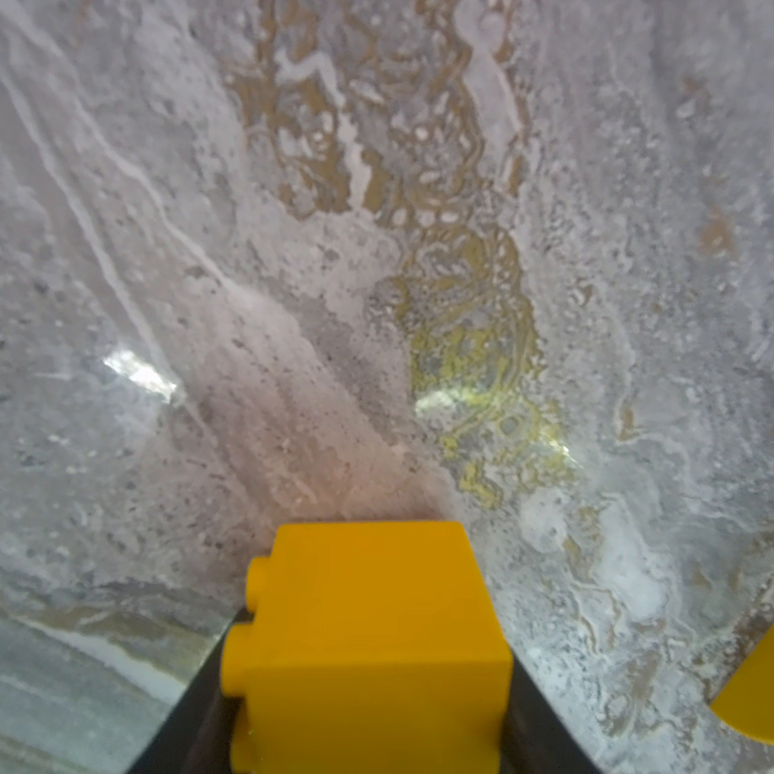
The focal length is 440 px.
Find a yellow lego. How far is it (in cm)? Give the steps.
Pixel: (367, 665)
Endpoints: (224, 647), (508, 647)
Apparent size = 508 − 224 = 284 px
True size ≈ 4.3 cm
Depth = focal length × true size ÷ apparent size = 440 × 4.3 ÷ 284 = 6.7 cm
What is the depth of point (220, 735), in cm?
6.4
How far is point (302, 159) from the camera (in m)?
0.072
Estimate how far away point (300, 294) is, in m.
0.079
